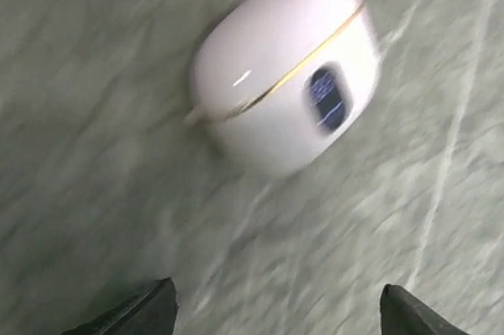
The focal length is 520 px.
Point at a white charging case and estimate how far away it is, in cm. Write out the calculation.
Pixel: (286, 71)
Opposite edges: (232, 12), (347, 127)
Apparent size = sqrt((347 - 232)**2 + (127 - 12)**2) = 163 px
True size ~ 4.3 cm
Depth = focal length * true size / apparent size = 520 * 4.3 / 163 = 13.7 cm
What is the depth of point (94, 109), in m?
0.123
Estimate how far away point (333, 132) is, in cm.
14.2
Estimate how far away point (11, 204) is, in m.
0.118
